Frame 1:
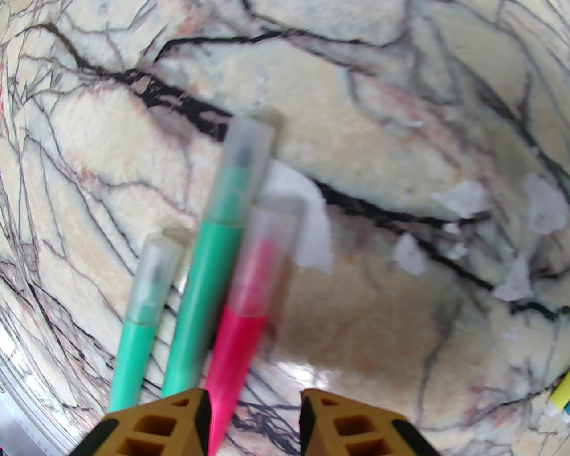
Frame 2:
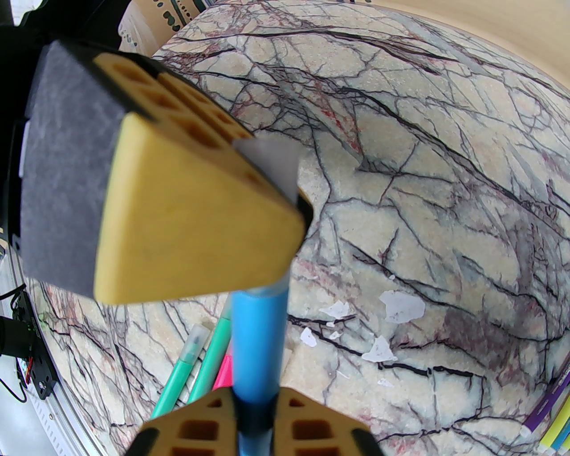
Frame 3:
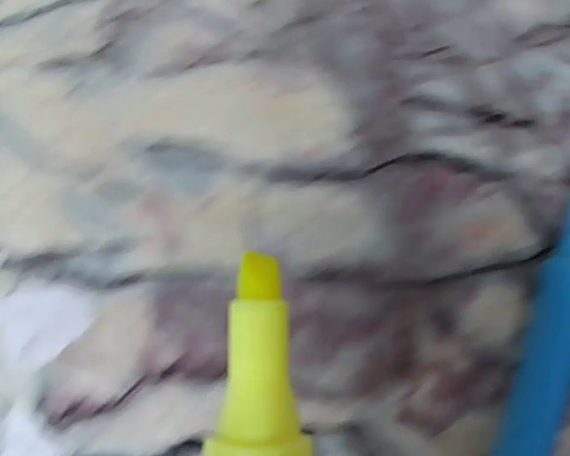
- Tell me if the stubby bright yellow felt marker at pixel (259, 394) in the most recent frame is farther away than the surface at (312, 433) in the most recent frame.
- Nope
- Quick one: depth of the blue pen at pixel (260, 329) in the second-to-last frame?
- Roughly 7 centimeters
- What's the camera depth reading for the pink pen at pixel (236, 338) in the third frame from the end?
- Roughly 10 centimeters
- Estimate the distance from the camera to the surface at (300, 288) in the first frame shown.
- Roughly 11 centimeters
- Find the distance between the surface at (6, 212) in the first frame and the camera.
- Roughly 15 centimeters
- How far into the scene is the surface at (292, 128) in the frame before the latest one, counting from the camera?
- Roughly 29 centimeters
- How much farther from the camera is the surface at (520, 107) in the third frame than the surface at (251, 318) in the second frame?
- 10 centimeters
